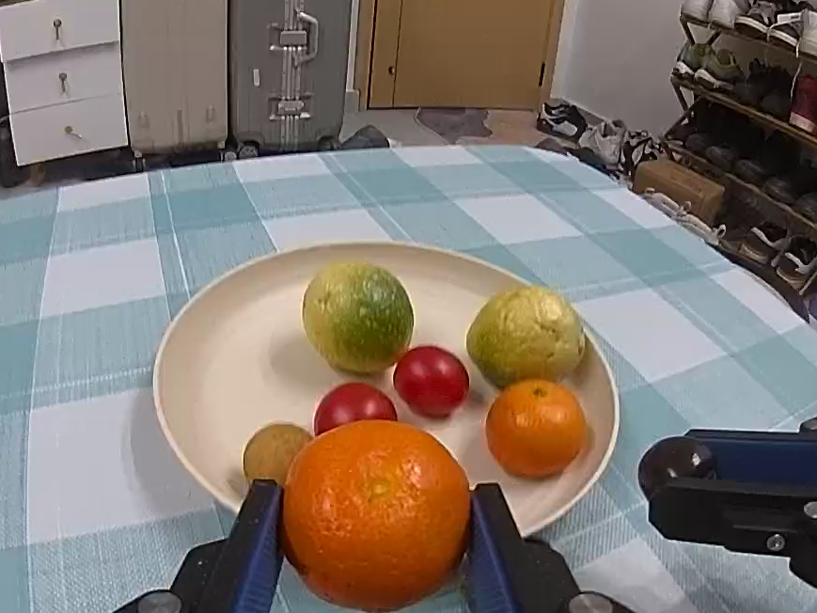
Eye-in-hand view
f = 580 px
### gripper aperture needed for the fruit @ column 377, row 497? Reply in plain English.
A grasp on the fruit @ column 377, row 497 requires a jaw opening of about 3.6cm.

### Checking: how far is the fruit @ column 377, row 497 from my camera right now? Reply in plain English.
From where the picture was taken, the fruit @ column 377, row 497 is about 10.4cm away.

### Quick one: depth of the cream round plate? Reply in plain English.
The scene depth at the cream round plate is 26.3cm.

